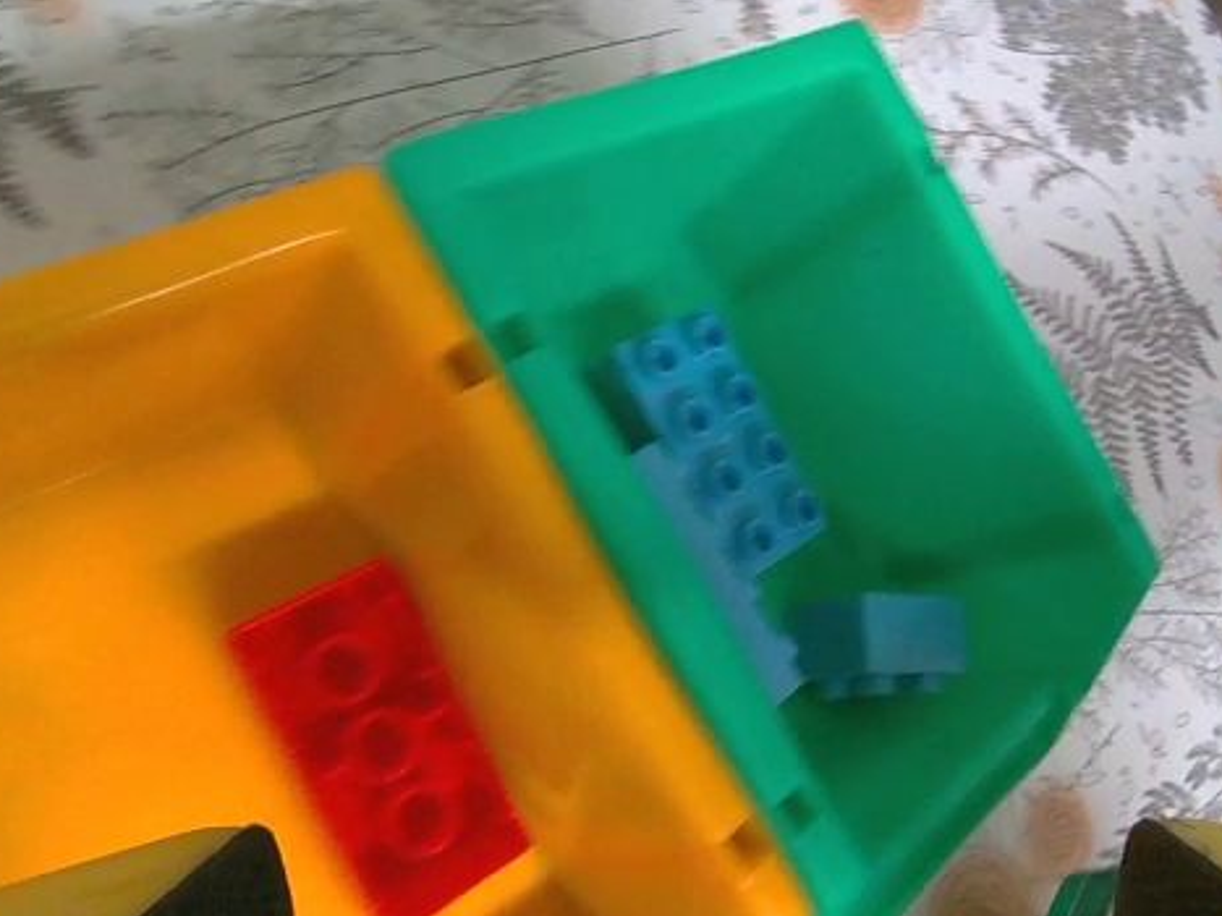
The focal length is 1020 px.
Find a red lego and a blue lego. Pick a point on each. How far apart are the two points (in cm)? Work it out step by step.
Red lego: at (344, 668), depth ≈ 19.2 cm
Blue lego: at (872, 642), depth ≈ 24.1 cm
Offset in the image plane ≈ 10.9 cm
Depth offset = 24.1 − 19.2 = 4.9 cm
Distance = √(offset in the image plane² + depth offset²) = √(10.9² + 4.9²) = 12.0 cm
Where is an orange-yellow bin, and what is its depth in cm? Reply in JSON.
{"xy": [105, 456], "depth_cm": 19.1}
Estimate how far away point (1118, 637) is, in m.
0.24
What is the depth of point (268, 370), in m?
0.19
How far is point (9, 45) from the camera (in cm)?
20.7
